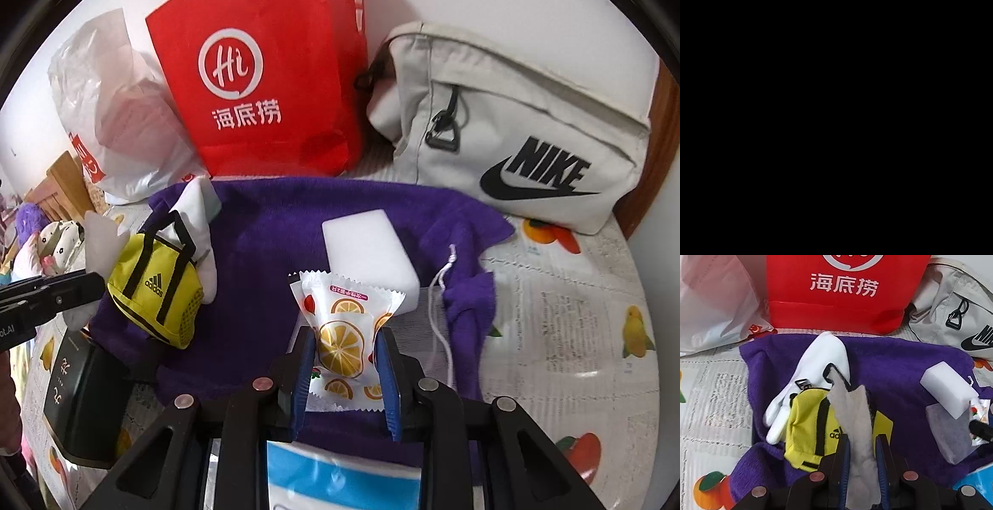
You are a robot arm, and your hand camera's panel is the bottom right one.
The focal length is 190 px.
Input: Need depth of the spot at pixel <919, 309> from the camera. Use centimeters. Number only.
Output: 30.5
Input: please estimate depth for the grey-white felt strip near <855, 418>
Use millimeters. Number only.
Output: 134
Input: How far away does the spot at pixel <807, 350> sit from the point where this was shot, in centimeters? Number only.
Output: 21.3
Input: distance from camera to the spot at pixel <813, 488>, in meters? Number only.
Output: 0.071
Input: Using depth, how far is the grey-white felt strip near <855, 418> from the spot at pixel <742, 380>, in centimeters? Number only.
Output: 17.6
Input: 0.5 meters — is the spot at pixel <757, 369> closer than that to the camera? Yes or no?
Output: Yes.
